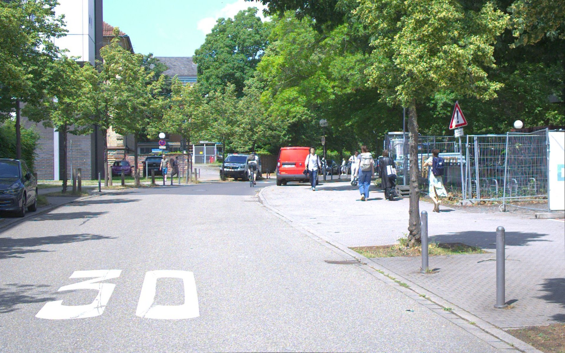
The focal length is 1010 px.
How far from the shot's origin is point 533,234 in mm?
18609

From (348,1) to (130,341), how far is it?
28.3m

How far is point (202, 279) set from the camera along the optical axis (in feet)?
40.8

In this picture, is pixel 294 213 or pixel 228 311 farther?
pixel 294 213

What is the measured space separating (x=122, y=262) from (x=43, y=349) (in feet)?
20.9

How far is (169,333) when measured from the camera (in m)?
8.60

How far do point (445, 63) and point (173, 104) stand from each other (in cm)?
3834

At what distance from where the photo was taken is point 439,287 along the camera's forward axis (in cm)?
1184

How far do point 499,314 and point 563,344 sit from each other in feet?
5.39

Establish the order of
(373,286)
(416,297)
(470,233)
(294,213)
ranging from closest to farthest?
(416,297) < (373,286) < (470,233) < (294,213)

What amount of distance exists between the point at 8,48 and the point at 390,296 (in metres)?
15.0

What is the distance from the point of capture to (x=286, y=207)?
29497 millimetres

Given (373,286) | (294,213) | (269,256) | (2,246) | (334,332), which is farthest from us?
(294,213)

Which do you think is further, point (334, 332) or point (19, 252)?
point (19, 252)

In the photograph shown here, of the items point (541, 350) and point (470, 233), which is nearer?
point (541, 350)

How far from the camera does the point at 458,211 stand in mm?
26333

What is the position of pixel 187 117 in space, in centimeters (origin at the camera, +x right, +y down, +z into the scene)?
(-572, -340, 6193)

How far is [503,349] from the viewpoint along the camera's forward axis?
818cm

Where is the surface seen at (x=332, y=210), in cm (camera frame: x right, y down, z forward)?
(141, 102, 2732)

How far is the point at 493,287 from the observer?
457 inches

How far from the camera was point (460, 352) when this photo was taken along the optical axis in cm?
805

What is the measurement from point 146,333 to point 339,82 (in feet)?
162

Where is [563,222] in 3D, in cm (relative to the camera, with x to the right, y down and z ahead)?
(608, 105, 2165)
